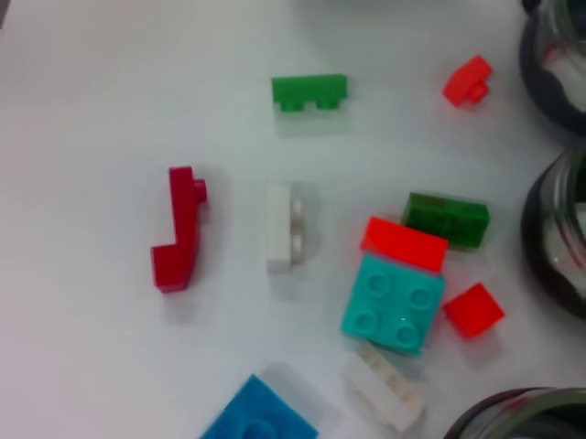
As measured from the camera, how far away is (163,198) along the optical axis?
0.768 ft

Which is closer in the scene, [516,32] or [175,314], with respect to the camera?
[175,314]

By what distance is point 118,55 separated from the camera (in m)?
0.253

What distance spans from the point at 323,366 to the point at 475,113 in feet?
0.430

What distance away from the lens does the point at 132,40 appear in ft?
0.840

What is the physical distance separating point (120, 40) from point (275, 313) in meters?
0.144

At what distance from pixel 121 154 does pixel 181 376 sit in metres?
0.097

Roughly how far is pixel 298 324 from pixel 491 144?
0.383ft

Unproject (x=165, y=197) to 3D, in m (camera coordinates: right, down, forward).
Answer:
(-0.056, -0.011, 0.234)

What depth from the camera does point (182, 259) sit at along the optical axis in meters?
0.215

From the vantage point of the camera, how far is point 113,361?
0.214 metres

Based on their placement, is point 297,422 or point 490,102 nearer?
point 297,422

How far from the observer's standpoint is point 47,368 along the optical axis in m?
0.212

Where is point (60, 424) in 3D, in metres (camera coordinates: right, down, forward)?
(-0.087, 0.074, 0.206)

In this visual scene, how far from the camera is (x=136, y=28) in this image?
0.846 ft

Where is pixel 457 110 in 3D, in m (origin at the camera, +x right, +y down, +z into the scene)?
(0.072, -0.051, 0.252)

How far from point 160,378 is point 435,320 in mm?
109

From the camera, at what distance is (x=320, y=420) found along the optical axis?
0.210 metres

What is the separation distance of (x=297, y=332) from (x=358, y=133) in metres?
0.092

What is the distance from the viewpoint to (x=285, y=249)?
21.6 centimetres

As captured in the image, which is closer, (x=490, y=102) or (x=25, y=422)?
(x=25, y=422)
